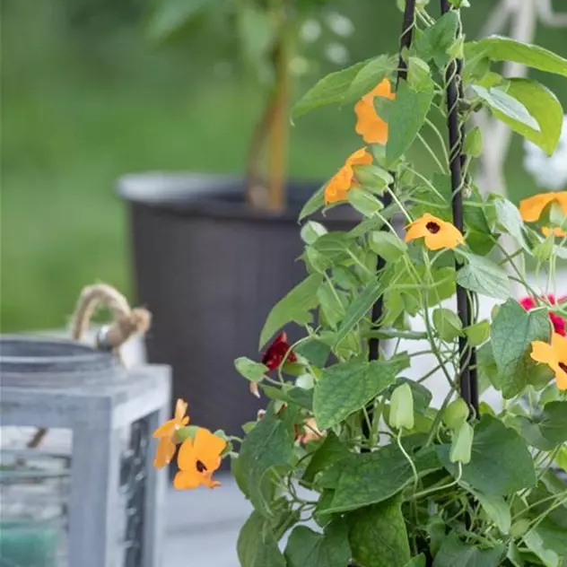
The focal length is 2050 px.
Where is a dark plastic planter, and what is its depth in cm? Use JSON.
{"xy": [212, 281], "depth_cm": 251.3}
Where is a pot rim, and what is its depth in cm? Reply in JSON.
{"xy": [214, 197], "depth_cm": 281.5}
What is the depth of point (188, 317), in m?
2.539
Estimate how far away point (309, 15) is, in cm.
271.0
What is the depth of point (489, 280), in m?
1.533
